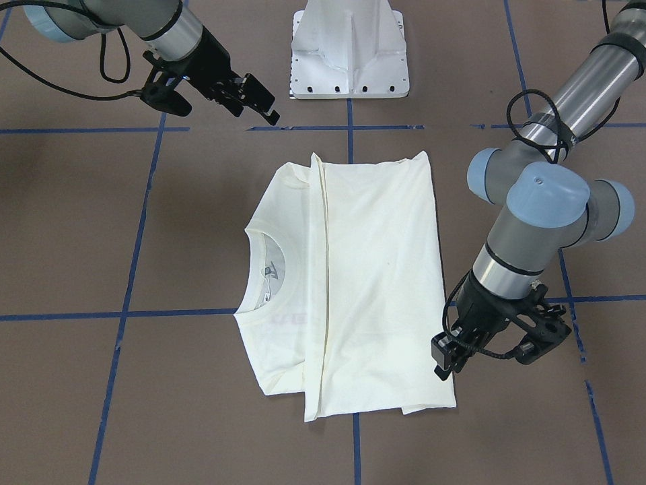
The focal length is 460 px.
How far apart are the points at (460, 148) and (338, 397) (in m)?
0.56
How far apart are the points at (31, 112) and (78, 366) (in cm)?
56.9
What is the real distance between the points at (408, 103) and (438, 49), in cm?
19.4
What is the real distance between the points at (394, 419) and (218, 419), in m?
0.28
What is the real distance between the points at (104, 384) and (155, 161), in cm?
43.6
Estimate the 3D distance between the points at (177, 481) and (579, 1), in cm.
136.2
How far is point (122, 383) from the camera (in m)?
0.76
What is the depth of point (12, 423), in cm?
73.1
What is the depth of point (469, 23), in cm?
114.4
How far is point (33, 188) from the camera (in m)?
0.90
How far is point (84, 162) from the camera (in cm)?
92.9
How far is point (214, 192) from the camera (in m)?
0.92
